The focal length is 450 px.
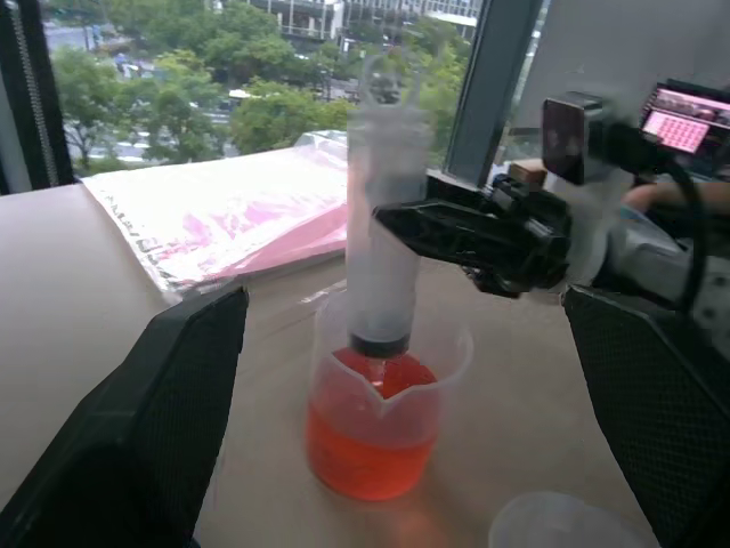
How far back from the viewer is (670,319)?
7.4 centimetres

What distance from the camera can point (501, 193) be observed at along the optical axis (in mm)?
258

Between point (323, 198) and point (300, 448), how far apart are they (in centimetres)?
41.1

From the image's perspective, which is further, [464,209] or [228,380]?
[464,209]

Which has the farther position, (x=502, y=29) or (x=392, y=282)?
(x=502, y=29)

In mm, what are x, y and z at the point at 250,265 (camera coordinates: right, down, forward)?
(-134, -5, 474)

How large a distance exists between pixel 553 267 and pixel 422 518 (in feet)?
0.564

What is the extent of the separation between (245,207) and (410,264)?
1.330 feet

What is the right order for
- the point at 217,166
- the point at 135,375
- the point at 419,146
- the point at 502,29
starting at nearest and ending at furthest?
the point at 135,375 → the point at 419,146 → the point at 217,166 → the point at 502,29

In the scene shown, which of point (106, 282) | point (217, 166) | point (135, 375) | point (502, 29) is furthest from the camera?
point (502, 29)

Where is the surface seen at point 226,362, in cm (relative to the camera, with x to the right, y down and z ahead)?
(-2.8, 1.7, 8.3)

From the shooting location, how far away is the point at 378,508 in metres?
0.278

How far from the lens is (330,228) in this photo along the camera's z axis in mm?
576

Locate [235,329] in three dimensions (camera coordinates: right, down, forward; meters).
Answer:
(-0.029, 0.012, 0.090)

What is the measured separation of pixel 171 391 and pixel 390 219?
173 millimetres

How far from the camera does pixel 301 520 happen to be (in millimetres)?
266

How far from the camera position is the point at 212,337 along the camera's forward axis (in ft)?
0.259

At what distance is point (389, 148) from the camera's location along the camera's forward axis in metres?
0.217

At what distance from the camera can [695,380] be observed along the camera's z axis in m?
0.063

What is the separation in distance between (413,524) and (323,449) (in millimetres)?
73

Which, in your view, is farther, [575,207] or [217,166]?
[217,166]

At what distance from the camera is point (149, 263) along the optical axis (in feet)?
1.480

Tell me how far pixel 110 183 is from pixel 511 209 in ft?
1.865
